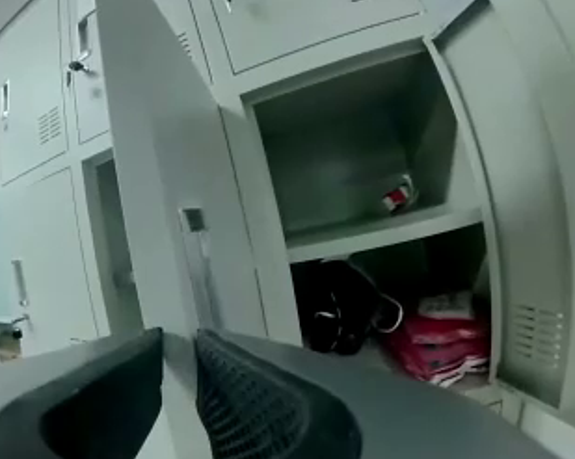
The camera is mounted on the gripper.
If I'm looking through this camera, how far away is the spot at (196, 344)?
Around 110 mm.
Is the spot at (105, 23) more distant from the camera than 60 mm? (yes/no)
Yes
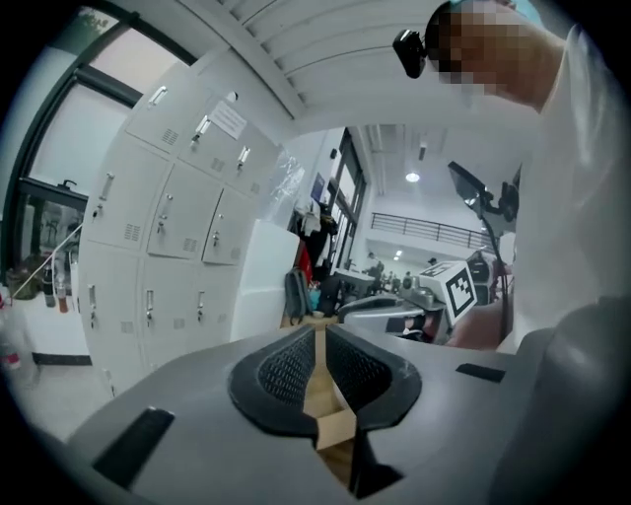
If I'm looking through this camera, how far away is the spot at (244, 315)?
Around 989 mm.
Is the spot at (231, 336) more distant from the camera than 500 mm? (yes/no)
Yes
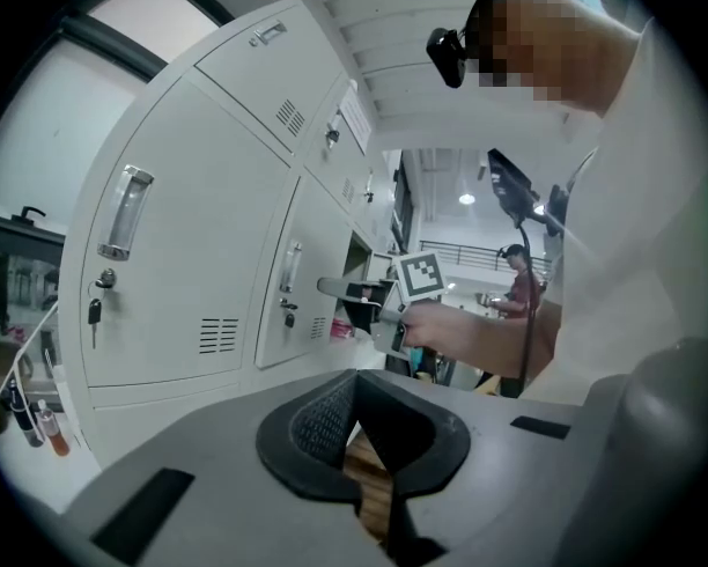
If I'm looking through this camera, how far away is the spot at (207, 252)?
Around 219 mm.
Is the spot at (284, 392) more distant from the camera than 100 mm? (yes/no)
No
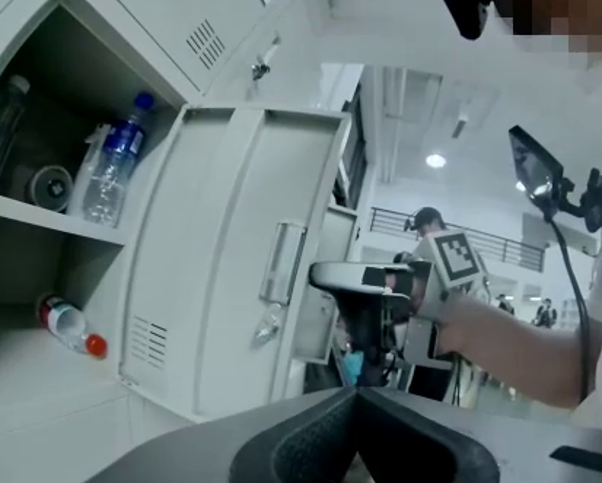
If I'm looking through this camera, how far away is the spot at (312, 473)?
Around 55 mm.
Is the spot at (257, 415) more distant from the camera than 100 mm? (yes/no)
No
